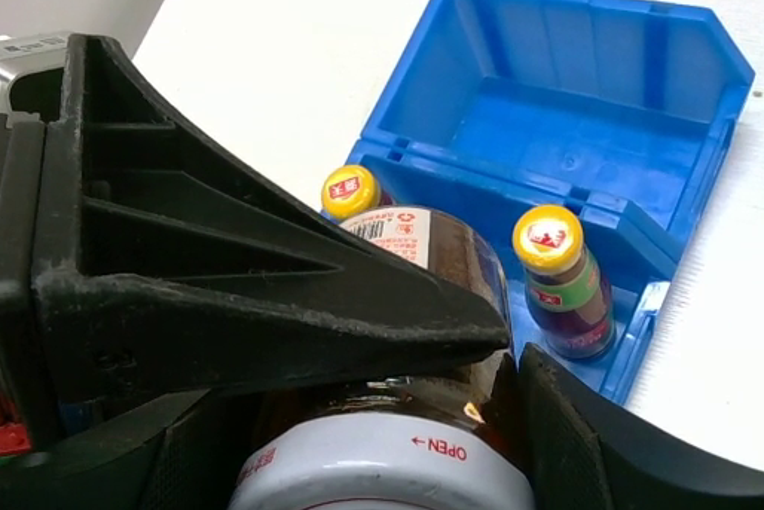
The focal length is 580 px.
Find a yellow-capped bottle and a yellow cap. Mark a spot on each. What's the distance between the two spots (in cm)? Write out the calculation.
Yellow-capped bottle: at (570, 290), depth: about 30.8 cm
Yellow cap: at (549, 235), depth: about 27.6 cm
Gap across the image: about 3.2 cm
Depth gap = 30.8 - 27.6 = 3.2 cm
Distance = sqrt(gap across the image^2 + depth gap^2) = sqrt(3.2^2 + 3.2^2) = 4.5 cm
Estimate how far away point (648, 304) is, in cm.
38.4
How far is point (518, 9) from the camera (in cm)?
43.7
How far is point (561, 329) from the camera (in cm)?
35.9
